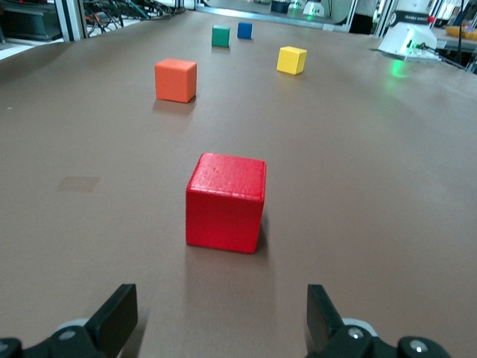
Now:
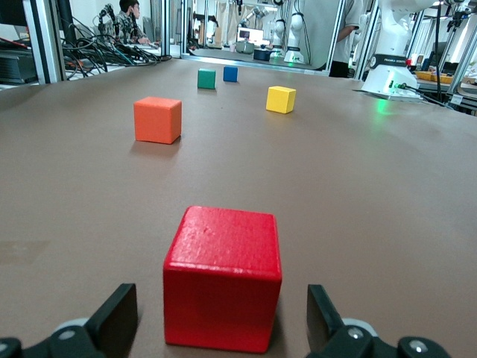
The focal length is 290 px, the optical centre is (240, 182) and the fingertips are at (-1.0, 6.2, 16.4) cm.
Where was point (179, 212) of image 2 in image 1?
[195, 159]
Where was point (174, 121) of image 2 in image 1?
[190, 82]
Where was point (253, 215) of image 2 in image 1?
[249, 161]
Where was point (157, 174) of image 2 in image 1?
[176, 129]
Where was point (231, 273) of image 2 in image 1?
[231, 196]
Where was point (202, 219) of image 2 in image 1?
[212, 162]
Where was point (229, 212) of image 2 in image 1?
[232, 158]
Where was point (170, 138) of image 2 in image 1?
[186, 97]
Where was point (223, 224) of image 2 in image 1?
[227, 165]
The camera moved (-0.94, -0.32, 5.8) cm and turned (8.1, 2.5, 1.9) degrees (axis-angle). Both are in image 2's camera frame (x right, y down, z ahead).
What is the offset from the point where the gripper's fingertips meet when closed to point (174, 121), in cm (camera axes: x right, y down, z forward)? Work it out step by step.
In image 1: (190, 82)
Lens distortion: small
With the camera's turn undone = (190, 82) rotated by (-8.1, -2.5, -1.9) degrees = (176, 127)
Disparity in y = 127 - 121 = 6 px, too small to triangulate
Estimated depth ≈ 38.0 cm
Right of the camera = (x - centre x) * depth / focal length = (174 - 240) * 38.0 / 290 = -8.6 cm
Down from the camera = (y - centre y) * depth / focal length = (121 - 182) * 38.0 / 290 = -8.0 cm
Offset = (right, down, depth) - fingertips = (-8.6, -8.0, 38.0) - (-1.0, 6.2, 16.4) = (-7.6, -14.2, 21.6) cm
If I closed now, would that point be between the fingertips? no
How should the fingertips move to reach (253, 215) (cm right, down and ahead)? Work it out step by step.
In image 1: (249, 161)
Lens distortion: small
With the camera's turn undone = (249, 161) rotated by (-8.1, -2.5, -1.9) degrees = (236, 202)
Disparity in x = 236 - 253 = -17 px
Pixels from centre = 236 - 240 = -4 px
Depth = (focal length * move right - pixels from centre * move ahead) / disparity = (290 * (-0.94) - (-4) * 5.8) / (-17) = (-272.6 - (-23.2)) / (-17) = -249.4 / (-17) = 14.7 cm
Right of the camera = (x - centre x) * depth / focal length = (253 - 240) * 14.7 / 290 = 0.7 cm
Down from the camera = (y - centre y) * depth / focal length = (215 - 182) * 14.7 / 290 = 1.7 cm
Offset = (right, down, depth) - fingertips = (0.7, 1.7, 14.7) - (-1.0, 6.2, 16.4) = (1.7, -4.5, -1.7) cm
If I closed now, would that point be between the fingertips? no
